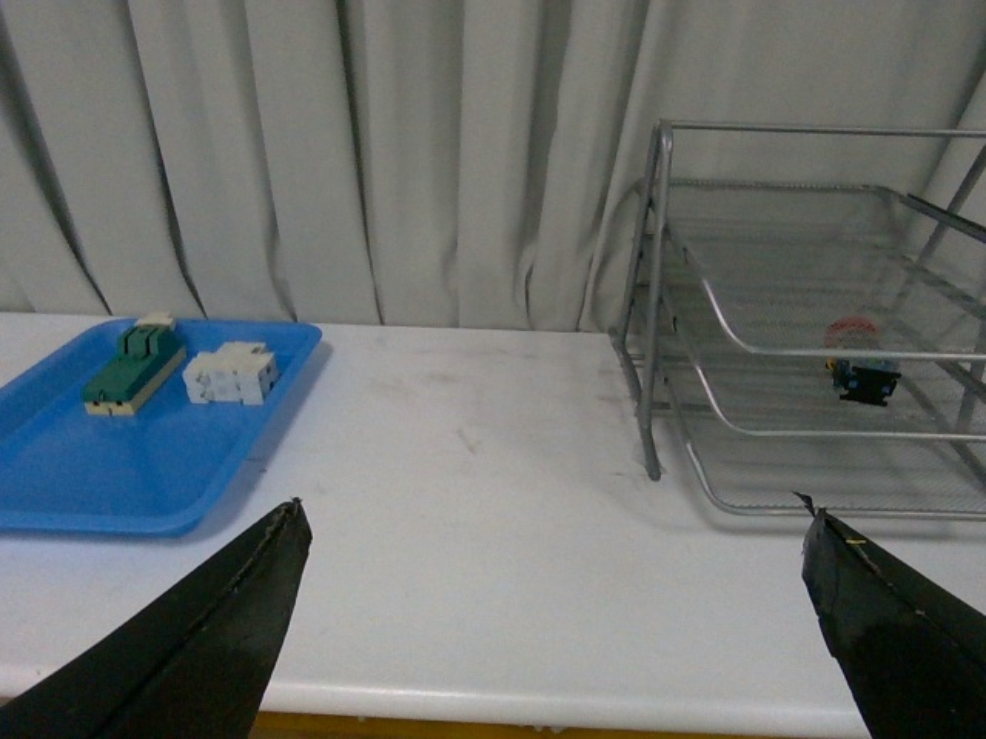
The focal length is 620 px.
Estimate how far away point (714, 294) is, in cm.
40.7
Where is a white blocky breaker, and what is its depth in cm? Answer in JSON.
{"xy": [233, 371], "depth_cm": 59.6}
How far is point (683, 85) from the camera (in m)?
0.577
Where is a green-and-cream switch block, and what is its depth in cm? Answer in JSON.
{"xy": [133, 367], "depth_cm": 61.5}
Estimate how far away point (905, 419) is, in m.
0.593
